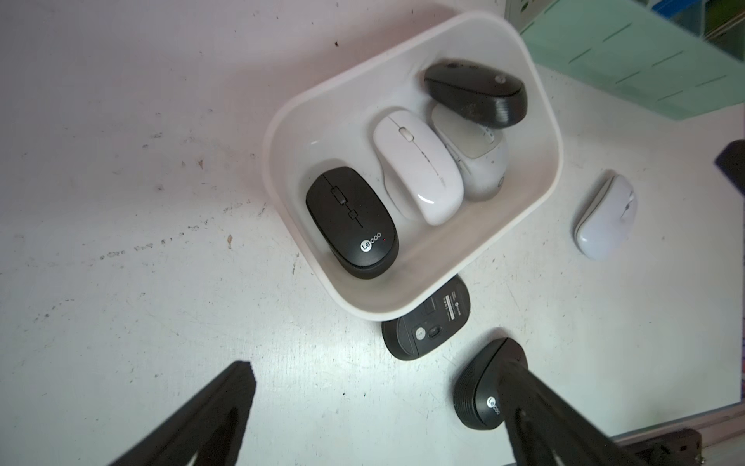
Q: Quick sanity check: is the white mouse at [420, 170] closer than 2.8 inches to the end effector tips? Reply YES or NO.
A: NO
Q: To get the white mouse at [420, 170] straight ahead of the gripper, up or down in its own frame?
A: up
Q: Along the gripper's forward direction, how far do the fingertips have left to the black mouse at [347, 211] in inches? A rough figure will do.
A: 5 inches
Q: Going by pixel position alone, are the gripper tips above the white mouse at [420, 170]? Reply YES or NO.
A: NO
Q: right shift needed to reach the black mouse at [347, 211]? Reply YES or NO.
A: NO
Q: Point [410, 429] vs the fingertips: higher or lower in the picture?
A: lower
